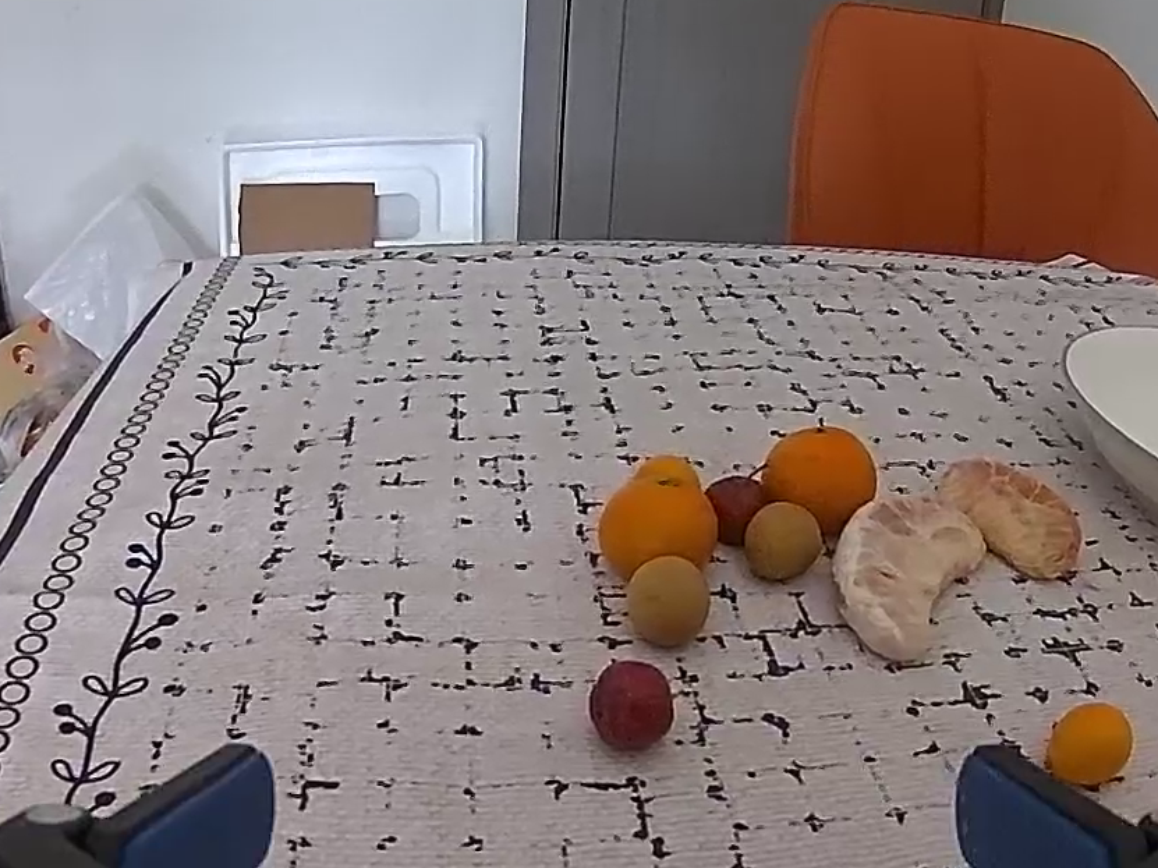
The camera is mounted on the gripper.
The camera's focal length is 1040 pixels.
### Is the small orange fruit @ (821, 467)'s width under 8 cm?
Yep

